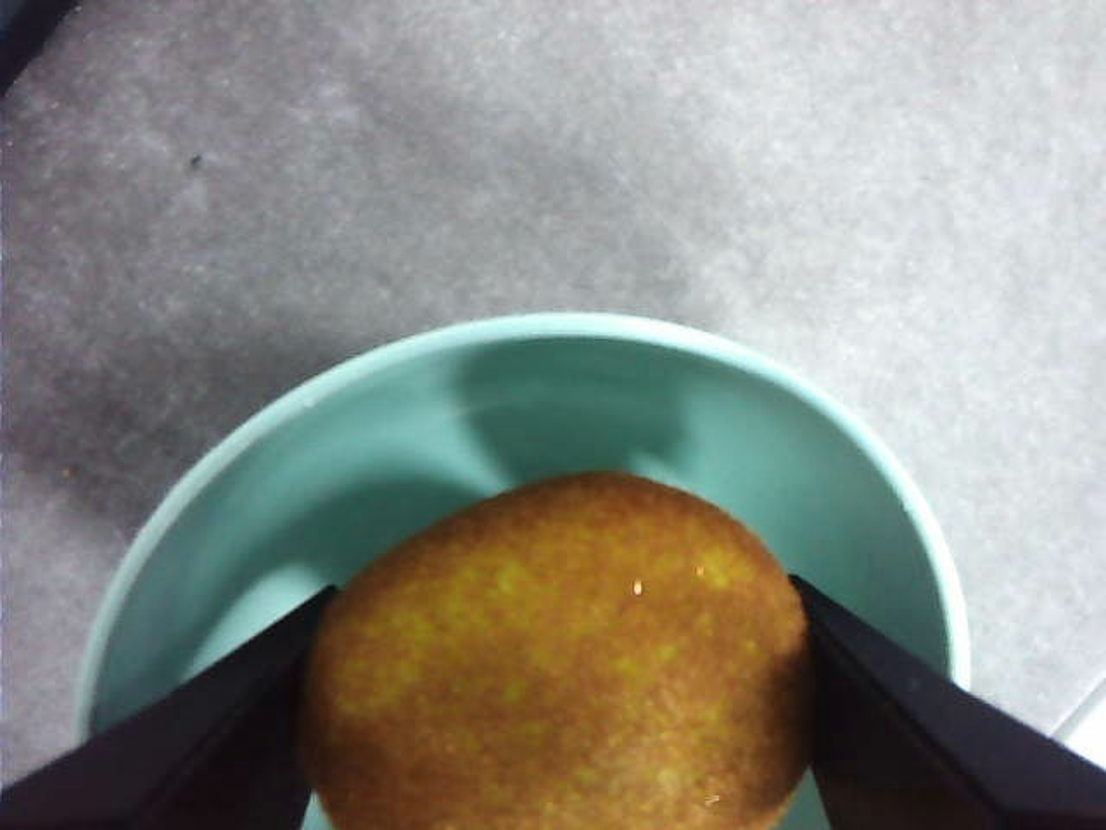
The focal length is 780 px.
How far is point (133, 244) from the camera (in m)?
0.135
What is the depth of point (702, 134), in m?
0.145
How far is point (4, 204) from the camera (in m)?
0.130
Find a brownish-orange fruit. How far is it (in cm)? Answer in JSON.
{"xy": [581, 652], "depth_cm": 8.4}
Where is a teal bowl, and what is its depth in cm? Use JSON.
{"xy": [451, 415], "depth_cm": 13.9}
